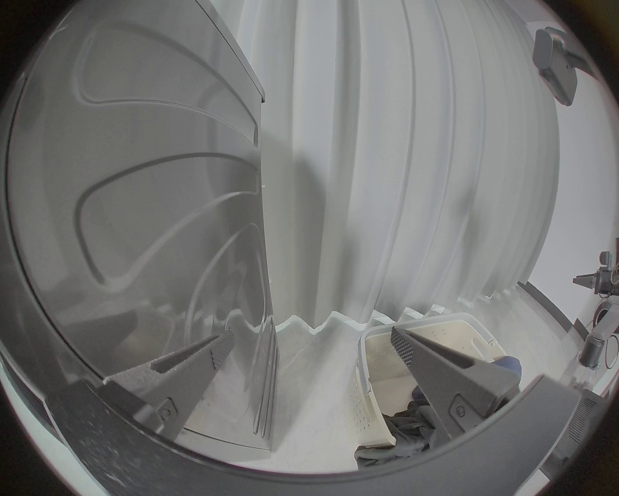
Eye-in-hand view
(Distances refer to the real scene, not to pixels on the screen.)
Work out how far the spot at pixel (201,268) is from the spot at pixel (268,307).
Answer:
about 12 inches
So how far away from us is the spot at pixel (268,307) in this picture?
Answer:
about 15 inches
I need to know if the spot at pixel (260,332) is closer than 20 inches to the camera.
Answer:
yes
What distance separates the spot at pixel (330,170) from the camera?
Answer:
about 17 inches
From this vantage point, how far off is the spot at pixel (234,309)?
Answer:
about 7 inches
